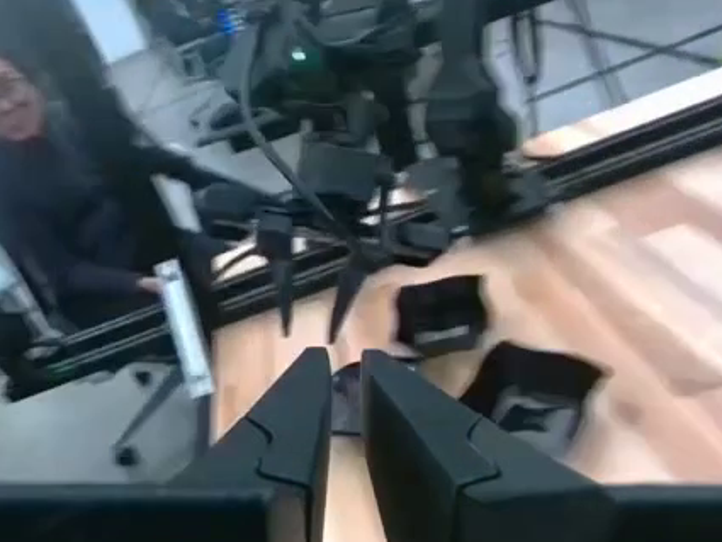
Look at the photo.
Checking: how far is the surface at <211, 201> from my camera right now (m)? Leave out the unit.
0.389
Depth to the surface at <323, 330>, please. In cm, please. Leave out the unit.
61.0
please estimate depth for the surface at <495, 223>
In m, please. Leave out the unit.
0.643
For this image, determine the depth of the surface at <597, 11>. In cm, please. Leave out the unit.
323.8
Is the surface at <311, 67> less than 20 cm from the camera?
no
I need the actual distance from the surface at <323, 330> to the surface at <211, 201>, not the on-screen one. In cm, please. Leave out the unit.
25.9
